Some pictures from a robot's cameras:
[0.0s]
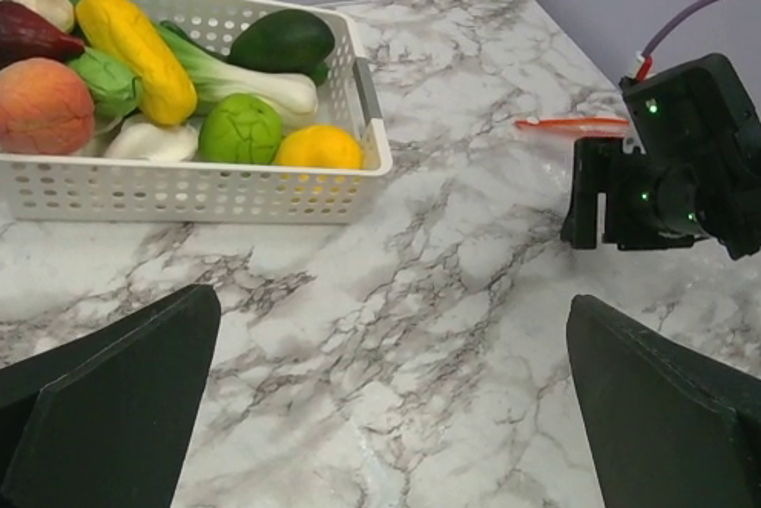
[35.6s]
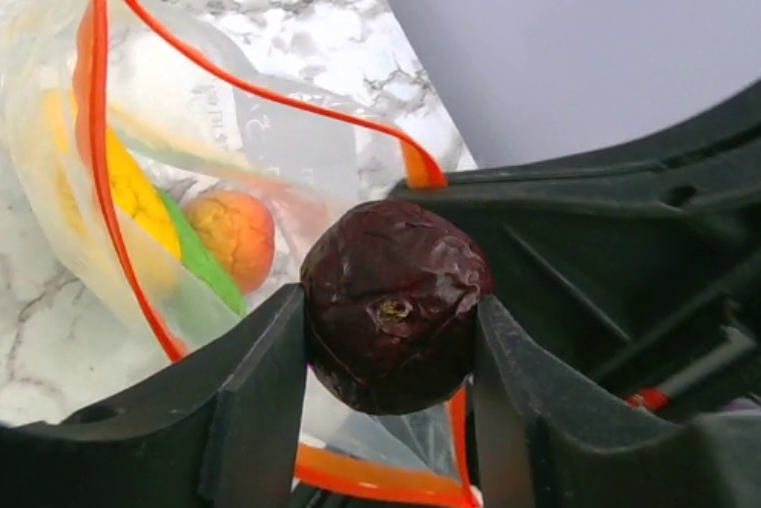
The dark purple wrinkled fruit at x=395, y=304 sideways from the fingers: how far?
0.003 m right
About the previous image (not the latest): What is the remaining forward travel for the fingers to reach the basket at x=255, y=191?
~0.249 m
